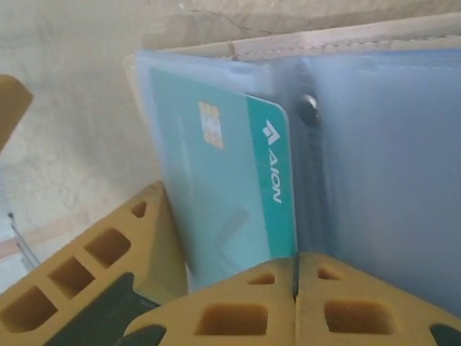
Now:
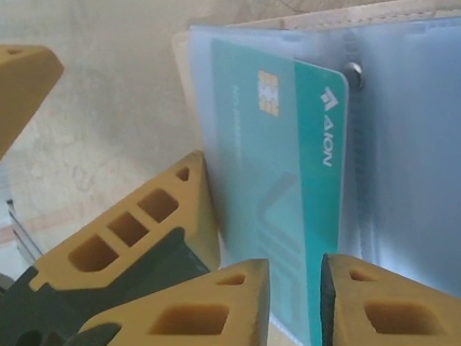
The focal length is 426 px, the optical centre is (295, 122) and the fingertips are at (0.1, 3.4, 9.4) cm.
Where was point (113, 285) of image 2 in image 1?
out of view
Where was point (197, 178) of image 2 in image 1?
[154, 213]
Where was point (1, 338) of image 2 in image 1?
out of view
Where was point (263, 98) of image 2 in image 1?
[206, 130]
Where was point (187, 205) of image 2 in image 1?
[140, 245]
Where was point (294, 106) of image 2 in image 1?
[237, 139]
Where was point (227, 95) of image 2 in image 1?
[173, 126]
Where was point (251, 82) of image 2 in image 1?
[194, 113]
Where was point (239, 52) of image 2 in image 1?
[179, 82]
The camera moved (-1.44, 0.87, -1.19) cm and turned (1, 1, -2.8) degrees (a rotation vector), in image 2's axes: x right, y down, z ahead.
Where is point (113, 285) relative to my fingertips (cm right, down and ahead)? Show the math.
Same point in image 1: out of view, so can't triangulate
Depth ≈ 10.9 cm
Right of the camera = (x - centre x) · depth / focal length = (113 - 295) · 10.9 / 426 = -4.7 cm
Down from the camera = (y - centre y) · depth / focal length = (285 - 122) · 10.9 / 426 = 4.2 cm
Offset = (right, down, depth) - fingertips = (-4.7, 4.2, 10.9) - (0.1, 3.4, 9.4) = (-4.8, 0.8, 1.5) cm
Would the fingertips close on that exact spot? maybe
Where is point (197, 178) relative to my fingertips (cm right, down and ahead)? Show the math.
Same point in image 1: (154, 213)
Lens distortion: small
With the camera's turn undone = (154, 213) rotated by (-1, -1, 2.8) degrees = (141, 214)
Parallax in x = 141 - 197 = -56 px
Pixels from centre = 141 - 295 = -154 px
Depth = (focal length · move right - pixels from centre · move ahead) / parallax = (426 · (-1.44) - (-154) · (-1.19)) / (-56) = (-613.44 - 183.26) / (-56) = -796.7 / (-56) = 14.2 cm
Right of the camera = (x - centre x) · depth / focal length = (197 - 295) · 14.2 / 426 = -3.3 cm
Down from the camera = (y - centre y) · depth / focal length = (178 - 122) · 14.2 / 426 = 1.9 cm
Offset = (right, down, depth) - fingertips = (-3.3, 1.9, 14.2) - (0.1, 3.4, 9.4) = (-3.4, -1.5, 4.8) cm
Would the fingertips close on that exact spot? no
